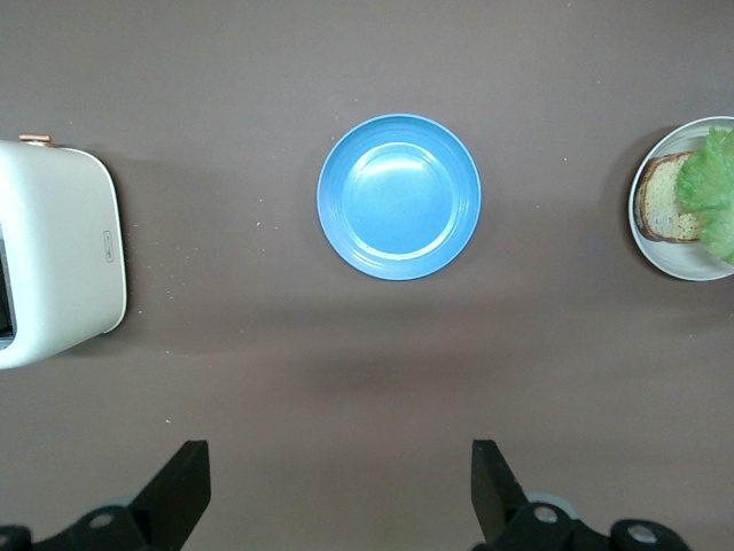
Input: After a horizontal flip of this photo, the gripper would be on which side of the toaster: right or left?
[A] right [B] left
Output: B
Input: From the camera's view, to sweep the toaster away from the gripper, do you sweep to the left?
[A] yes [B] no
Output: A
